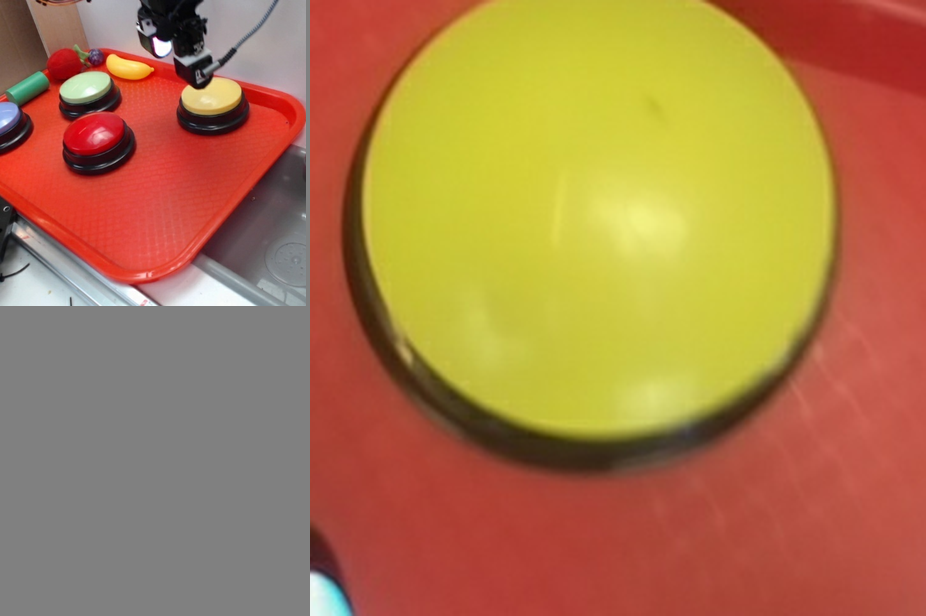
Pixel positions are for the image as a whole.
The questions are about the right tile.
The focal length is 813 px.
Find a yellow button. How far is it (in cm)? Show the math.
Location: (596, 199)
Opposite edges: (350, 221), (836, 221)
Span in the image = 836 - 350 = 486 px
Actual span ≈ 7.2 cm
Depth = focal length × actual span / span in the image = 813 × 7.2 / 486 = 12.0 cm
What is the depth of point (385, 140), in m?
0.117
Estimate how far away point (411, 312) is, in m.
0.114
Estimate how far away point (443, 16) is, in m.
0.154
